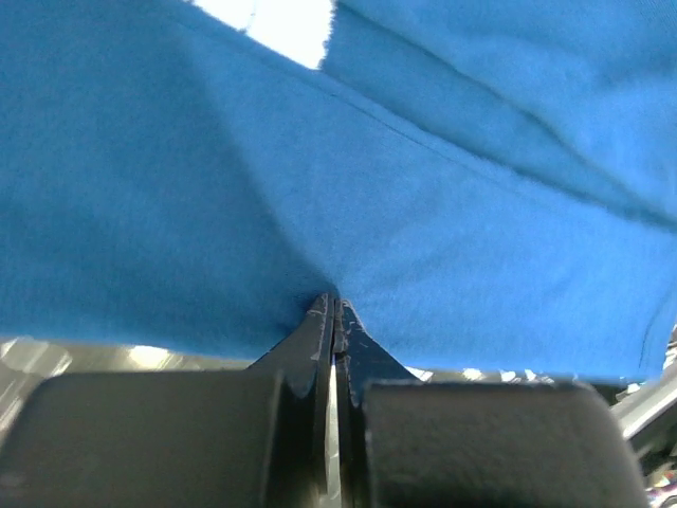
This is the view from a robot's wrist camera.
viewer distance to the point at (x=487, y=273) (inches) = 6.6
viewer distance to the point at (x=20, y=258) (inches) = 4.1
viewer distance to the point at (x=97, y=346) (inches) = 4.7
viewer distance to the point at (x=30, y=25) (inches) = 3.6
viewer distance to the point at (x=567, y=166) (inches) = 6.5
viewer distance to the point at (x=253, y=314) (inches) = 5.3
